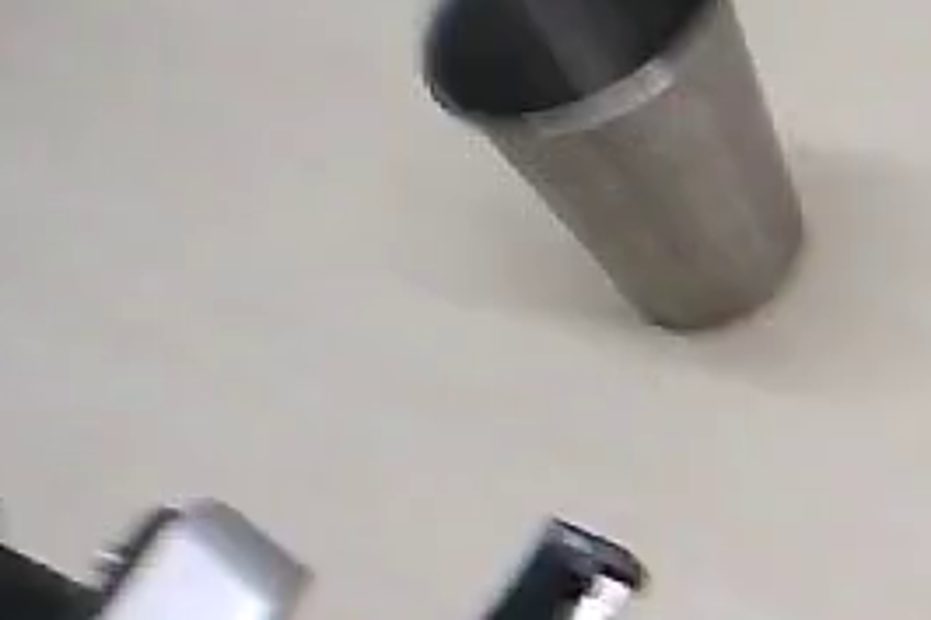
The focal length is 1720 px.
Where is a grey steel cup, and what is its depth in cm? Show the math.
Position in the image: (582, 40)
Edges: (503, 150), (757, 82)
Size in the image = √((757 − 503)² + (150 − 82)²) = 263 px
Real size ≈ 7.4 cm
Depth = focal length × real size ÷ size in the image = 1720 × 7.4 ÷ 263 = 48.4 cm
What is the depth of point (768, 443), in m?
0.507
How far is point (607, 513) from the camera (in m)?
0.511
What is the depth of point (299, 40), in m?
0.677
